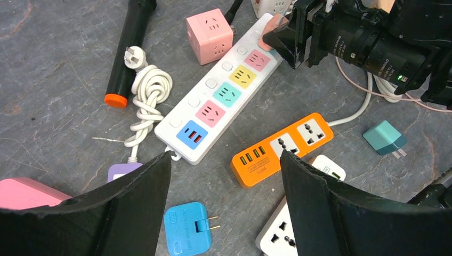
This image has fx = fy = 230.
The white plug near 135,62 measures 3 centimeters across.
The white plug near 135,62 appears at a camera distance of 35 centimeters.
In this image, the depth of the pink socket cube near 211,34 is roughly 36 centimeters.
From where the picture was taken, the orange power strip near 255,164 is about 32 centimeters away.
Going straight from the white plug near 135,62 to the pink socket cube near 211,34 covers 12 centimeters.
